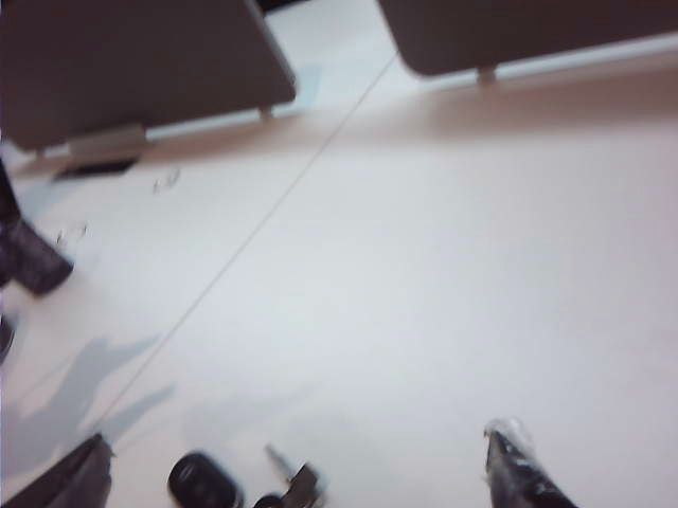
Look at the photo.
<question>How do I reposition the tool tip sideways and up or down so it's aimed at the fob @ (203,482)?</question>
<answer>left 3.6 inches, down 9.0 inches</answer>
<question>how far ahead of the gripper tips is the fob @ (203,482) along its axis</question>
<answer>roughly 5.4 inches</answer>
